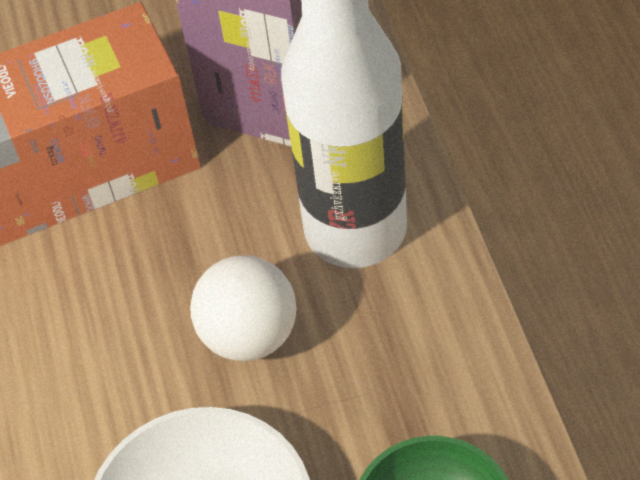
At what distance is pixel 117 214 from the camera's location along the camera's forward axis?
84.7 cm

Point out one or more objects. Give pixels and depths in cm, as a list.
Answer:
- ball (243,308): 74.4 cm

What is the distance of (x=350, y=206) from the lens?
76.3 centimetres

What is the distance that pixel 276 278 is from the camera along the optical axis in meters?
0.758

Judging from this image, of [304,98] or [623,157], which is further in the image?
[623,157]

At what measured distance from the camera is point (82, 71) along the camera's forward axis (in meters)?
0.793

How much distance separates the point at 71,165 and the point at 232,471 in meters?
0.198

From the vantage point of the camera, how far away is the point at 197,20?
79.5 centimetres

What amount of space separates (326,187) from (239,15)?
10.8 centimetres

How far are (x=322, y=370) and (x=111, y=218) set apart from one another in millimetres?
163

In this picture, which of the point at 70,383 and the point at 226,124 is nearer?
the point at 70,383

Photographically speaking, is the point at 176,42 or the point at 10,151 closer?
the point at 10,151

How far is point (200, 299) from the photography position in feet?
2.476

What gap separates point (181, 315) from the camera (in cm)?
80.6

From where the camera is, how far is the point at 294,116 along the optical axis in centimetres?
71.8

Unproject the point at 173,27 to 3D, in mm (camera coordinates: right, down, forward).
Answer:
(-94, -137, 924)

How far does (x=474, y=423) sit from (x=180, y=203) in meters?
0.222

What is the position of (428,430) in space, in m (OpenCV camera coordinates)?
(0.057, 0.100, 0.756)
